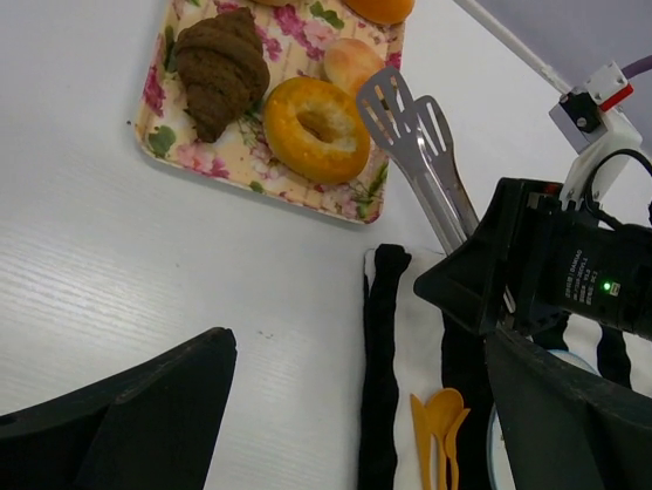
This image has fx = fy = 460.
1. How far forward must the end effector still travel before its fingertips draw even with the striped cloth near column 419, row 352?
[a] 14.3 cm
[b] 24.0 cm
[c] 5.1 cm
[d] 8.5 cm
a
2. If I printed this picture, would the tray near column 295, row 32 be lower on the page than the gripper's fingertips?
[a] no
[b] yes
a
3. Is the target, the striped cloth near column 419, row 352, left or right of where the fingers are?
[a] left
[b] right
b
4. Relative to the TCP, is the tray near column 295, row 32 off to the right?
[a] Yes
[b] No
b
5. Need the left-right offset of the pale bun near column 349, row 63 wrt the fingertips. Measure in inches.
0.7 in to the left.
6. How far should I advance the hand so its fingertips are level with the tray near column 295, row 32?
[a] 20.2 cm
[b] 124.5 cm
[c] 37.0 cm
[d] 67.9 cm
c
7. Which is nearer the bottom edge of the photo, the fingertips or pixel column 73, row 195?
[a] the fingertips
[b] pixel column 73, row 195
a
